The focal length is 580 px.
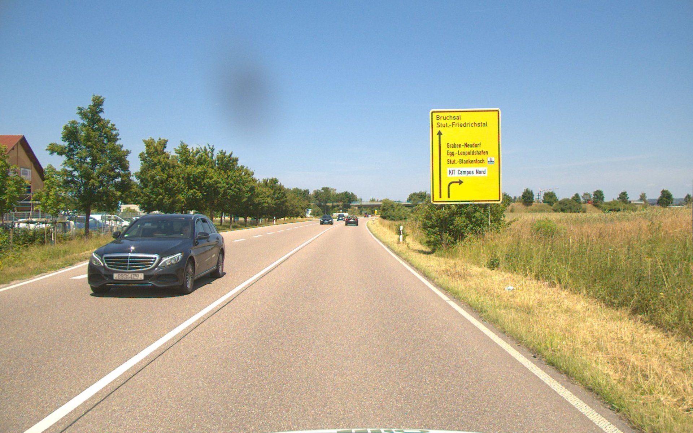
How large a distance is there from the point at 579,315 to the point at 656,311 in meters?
1.04

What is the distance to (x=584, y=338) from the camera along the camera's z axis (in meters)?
7.00

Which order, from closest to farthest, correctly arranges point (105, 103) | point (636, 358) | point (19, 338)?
point (636, 358) → point (19, 338) → point (105, 103)

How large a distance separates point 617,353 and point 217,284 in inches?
335

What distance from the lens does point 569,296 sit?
10.6 meters

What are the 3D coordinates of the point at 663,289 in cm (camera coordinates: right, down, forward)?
(454, 106, 849)

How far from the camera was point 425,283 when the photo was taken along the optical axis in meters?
13.1

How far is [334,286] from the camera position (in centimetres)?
1244

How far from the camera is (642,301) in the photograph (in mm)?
8652

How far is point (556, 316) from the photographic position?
8541 mm

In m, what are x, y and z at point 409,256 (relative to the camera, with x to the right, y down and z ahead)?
(1.99, 1.44, 20.24)

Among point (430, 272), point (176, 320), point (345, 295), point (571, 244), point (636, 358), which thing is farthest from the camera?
point (430, 272)

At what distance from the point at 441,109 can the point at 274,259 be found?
28.9ft

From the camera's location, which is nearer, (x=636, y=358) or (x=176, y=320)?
(x=636, y=358)

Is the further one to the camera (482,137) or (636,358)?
(482,137)

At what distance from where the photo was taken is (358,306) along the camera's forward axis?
380 inches

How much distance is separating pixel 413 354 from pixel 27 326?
203 inches

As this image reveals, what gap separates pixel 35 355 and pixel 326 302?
494cm

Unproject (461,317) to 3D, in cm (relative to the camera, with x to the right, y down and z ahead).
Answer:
(166, 152, 891)

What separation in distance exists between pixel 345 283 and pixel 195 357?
6901 mm

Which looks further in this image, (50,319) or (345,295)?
(345,295)

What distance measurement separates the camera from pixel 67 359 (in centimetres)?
606

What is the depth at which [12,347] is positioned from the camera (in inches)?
257
